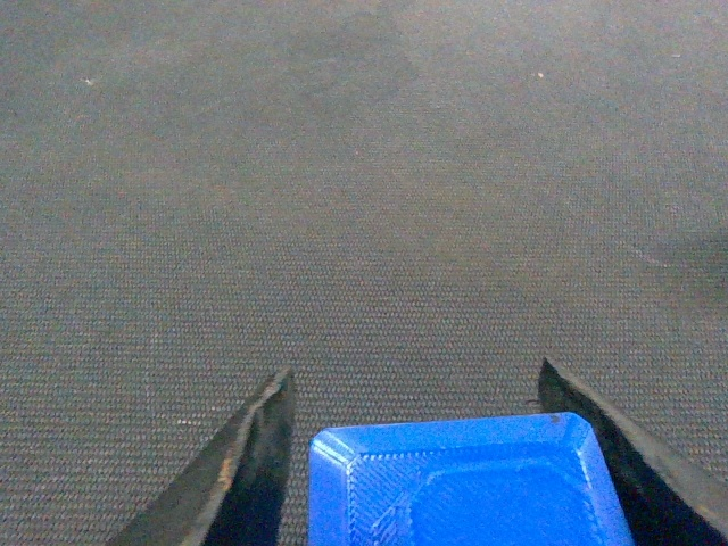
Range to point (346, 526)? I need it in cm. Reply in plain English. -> 6.1cm.
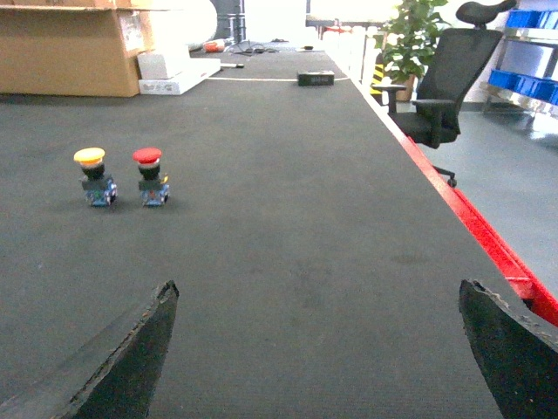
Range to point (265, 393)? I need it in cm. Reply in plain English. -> 27.6cm.
